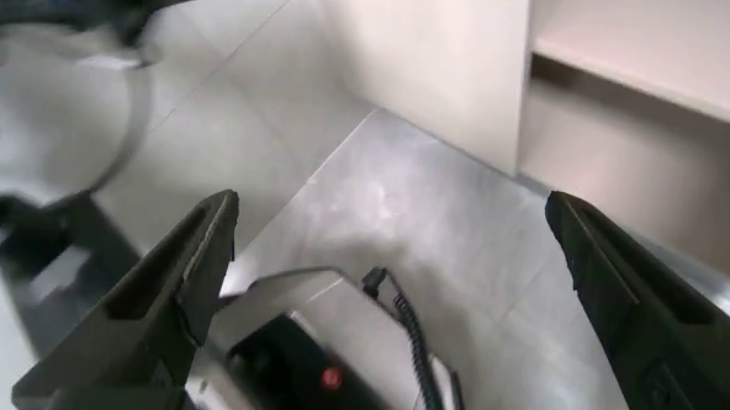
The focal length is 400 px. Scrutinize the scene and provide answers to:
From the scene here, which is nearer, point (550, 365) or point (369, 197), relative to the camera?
point (550, 365)

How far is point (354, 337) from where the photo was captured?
574 mm

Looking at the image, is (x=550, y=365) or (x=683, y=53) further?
(x=550, y=365)

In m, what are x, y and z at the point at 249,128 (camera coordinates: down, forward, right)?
(-0.151, 0.798, -0.228)

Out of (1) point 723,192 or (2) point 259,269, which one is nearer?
(1) point 723,192

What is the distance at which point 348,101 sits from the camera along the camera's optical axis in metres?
0.940

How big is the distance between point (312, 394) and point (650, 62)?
22.59 inches

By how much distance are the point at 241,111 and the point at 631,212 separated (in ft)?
2.269

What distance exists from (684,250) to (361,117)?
2.266 ft

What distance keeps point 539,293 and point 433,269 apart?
0.200 meters

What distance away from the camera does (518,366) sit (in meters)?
0.684

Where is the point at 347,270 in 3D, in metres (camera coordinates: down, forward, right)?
(0.142, 0.869, -0.038)

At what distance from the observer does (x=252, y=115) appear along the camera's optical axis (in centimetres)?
78.4

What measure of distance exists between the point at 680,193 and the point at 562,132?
0.653 feet

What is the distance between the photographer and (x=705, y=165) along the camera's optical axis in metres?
0.611

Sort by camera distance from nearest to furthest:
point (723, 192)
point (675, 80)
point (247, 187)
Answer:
point (675, 80) → point (723, 192) → point (247, 187)

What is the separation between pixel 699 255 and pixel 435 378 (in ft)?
1.386

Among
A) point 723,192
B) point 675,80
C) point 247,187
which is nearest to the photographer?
point 675,80

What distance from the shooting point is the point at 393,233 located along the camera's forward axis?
34.10 inches

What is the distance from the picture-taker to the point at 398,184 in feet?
2.982

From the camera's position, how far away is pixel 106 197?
0.671 meters

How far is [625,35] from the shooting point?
0.450 metres

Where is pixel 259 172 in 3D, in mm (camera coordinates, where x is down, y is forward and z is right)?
(-70, 877, -229)
